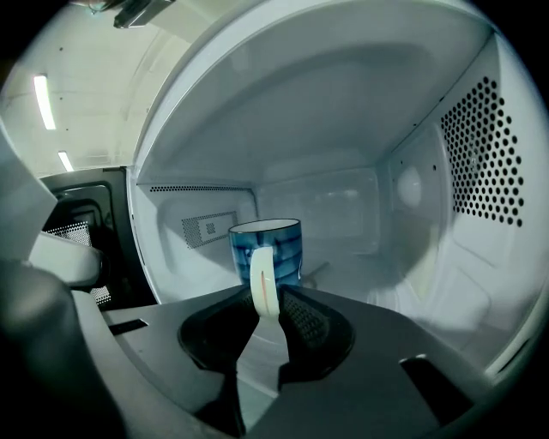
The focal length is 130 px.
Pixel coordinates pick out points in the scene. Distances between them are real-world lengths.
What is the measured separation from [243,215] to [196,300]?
0.262 metres

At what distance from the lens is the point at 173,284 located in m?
0.157

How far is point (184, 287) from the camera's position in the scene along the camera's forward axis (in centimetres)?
17.1

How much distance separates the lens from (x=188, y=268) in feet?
0.607

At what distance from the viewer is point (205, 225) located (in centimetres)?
22.8

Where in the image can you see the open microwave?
(480, 154)

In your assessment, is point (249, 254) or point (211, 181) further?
point (211, 181)

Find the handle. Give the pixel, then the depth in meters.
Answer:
(264, 277), 0.098 meters

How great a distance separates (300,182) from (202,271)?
26.8cm

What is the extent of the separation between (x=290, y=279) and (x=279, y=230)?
49mm

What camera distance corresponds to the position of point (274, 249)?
0.359 ft

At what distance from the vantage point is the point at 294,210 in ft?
1.011

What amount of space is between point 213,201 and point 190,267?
12.7 centimetres

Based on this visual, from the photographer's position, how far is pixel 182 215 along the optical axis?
0.183m

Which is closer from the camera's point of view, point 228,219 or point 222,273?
point 222,273

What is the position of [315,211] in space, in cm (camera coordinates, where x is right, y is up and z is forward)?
(9.7, 1.9, 28.4)

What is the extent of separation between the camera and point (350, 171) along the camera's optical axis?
0.221 meters

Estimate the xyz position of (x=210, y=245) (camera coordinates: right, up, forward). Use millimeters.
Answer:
(-119, -50, 236)

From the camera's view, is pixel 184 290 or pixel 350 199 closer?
pixel 184 290
